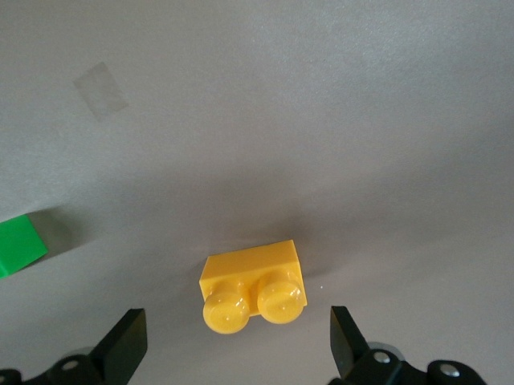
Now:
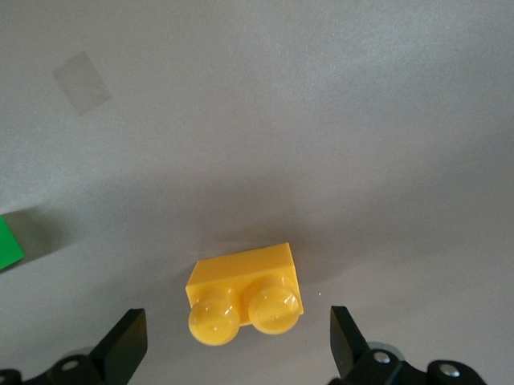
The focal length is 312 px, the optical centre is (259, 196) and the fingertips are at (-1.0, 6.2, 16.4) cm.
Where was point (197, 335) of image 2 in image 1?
[211, 325]
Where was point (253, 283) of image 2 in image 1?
[261, 277]
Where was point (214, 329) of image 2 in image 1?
[226, 319]
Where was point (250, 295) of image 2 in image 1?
[258, 288]
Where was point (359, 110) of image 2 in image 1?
[359, 116]
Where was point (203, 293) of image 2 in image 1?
[215, 287]
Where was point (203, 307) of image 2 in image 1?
[216, 299]
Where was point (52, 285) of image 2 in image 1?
[73, 278]
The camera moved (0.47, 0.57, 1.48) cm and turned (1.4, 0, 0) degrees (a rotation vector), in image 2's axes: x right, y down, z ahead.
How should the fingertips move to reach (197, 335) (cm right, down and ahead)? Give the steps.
Match in image 1: (211, 325)
Lens distortion: small
Corrected for the turn = (211, 325) rotated by (-1.4, 0, 0) degrees = (210, 334)
Disparity in x = 210 - 197 = 13 px
Pixels from centre = 210 - 259 = -49 px
Depth = (focal length * move right - pixels from centre * move ahead) / disparity = (312 * 0.47 - (-49) * 1.48) / 13 = (146.64 - (-72.52)) / 13 = 219.16 / 13 = 16.9 cm
Right of the camera = (x - centre x) * depth / focal length = (197 - 259) * 16.9 / 312 = -3.4 cm
Down from the camera = (y - centre y) * depth / focal length = (335 - 196) * 16.9 / 312 = 7.5 cm
Offset = (right, down, depth) - fingertips = (-3.4, 7.5, 16.9) - (-1.0, 6.2, 16.4) = (-2.4, 1.3, 0.5) cm
Between the fingers? maybe
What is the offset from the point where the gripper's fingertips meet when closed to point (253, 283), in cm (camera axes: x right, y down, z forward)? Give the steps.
Match in image 1: (261, 277)
Lens distortion: small
Corrected for the turn = (261, 277) rotated by (-1.4, 0, 0) degrees = (261, 285)
Disparity in x = 261 - 253 = 8 px, too small to triangulate
Depth by eye ~ 17.3 cm
Right of the camera = (x - centre x) * depth / focal length = (253 - 259) * 17.3 / 312 = -0.3 cm
Down from the camera = (y - centre y) * depth / focal length = (283 - 196) * 17.3 / 312 = 4.8 cm
Offset = (right, down, depth) - fingertips = (-0.3, 4.8, 17.3) - (-1.0, 6.2, 16.4) = (0.7, -1.4, 0.9) cm
Between the fingers? maybe
